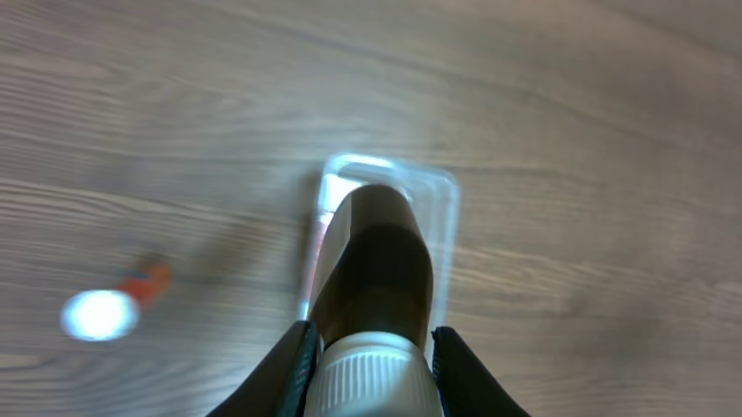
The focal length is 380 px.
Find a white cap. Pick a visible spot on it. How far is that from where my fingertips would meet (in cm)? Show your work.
Where the fingertips would meet: at (369, 342), depth ≈ 9.5 cm
White cap: at (372, 381), depth ≈ 7.3 cm
Ahead = object depth − fingertip depth = 7.3 − 9.5 = -2.2 cm
Right of the fingertips ≈ 0.1 cm
Down from the fingertips ≈ 0.0 cm
Straight-line distance = √(ahead² + right² + down²) = √((-2.2)² + 0.1² + 0.0²) = 2.2 cm
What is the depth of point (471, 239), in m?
0.486
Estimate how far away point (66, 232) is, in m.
0.359
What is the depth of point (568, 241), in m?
0.531
